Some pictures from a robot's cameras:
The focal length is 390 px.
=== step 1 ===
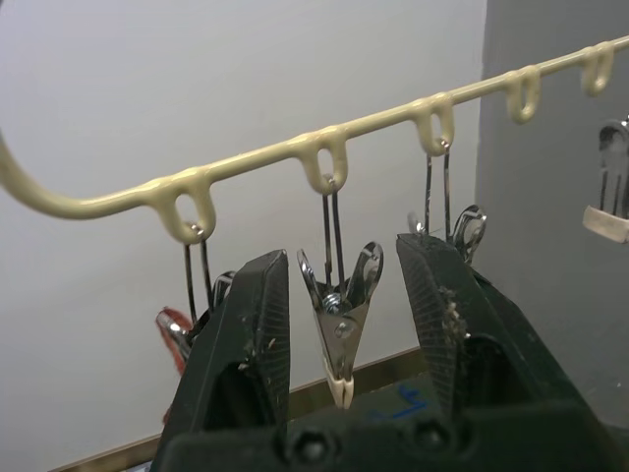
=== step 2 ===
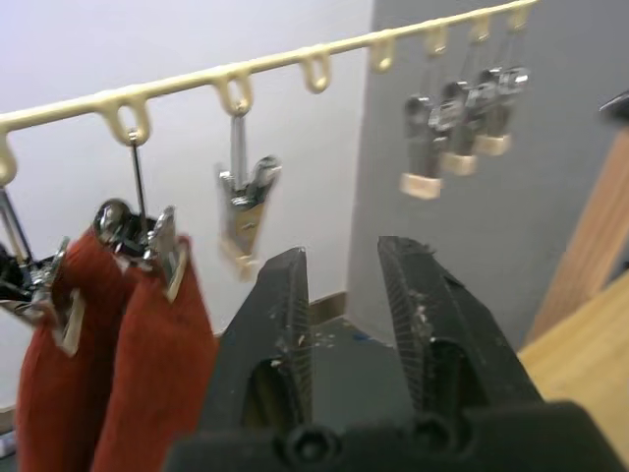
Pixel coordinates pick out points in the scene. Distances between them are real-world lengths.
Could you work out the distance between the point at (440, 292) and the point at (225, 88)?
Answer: 0.098 m
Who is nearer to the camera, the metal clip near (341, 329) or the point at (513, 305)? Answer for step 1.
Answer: The point at (513, 305)
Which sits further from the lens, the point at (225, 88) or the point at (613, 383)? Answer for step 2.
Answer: The point at (613, 383)
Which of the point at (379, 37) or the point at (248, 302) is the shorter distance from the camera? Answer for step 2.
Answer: The point at (248, 302)
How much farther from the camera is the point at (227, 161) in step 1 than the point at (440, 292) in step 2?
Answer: 0.030 m
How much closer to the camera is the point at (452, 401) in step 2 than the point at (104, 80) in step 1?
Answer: 0.577 m
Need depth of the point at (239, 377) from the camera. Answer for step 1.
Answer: 0.066 m
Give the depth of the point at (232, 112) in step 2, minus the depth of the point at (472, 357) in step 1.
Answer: 0.079 m
